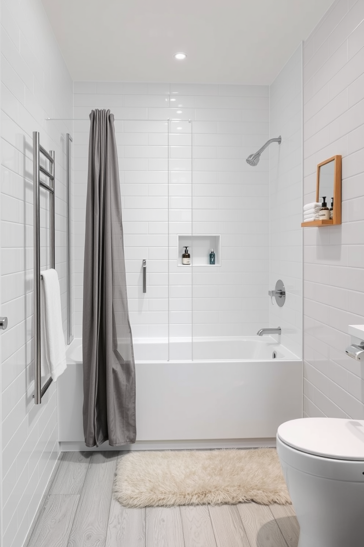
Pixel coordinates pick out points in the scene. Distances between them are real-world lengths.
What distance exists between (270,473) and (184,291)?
1186mm

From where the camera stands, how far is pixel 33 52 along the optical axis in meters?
2.16

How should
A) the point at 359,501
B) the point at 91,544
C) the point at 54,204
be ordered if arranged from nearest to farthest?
the point at 359,501 < the point at 91,544 < the point at 54,204

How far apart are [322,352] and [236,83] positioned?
213 cm

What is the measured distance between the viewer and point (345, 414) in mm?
2186

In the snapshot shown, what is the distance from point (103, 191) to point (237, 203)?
0.86 m

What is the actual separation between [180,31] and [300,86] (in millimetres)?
853

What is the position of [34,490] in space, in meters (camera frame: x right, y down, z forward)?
(-0.72, 1.07, 2.08)

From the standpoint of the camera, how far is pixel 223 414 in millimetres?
2805

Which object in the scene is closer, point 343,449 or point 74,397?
point 343,449

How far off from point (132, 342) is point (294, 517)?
1.32 meters

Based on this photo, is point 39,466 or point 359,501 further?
point 39,466

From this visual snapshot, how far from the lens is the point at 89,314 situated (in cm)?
262

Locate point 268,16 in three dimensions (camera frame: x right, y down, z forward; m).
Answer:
(0.50, -1.49, 2.45)

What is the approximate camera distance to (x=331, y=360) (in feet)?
7.87

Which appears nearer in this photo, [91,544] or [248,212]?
[91,544]

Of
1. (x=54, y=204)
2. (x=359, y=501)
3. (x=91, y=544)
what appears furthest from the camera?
(x=54, y=204)

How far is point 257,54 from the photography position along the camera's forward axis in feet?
9.51

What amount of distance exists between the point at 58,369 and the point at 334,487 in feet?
4.53

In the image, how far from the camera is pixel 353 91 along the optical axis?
208 cm

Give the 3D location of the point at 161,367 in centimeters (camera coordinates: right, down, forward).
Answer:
(-13, 61, 275)

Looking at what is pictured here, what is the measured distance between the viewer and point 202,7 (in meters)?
2.34

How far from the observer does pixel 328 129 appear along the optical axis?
7.82 ft
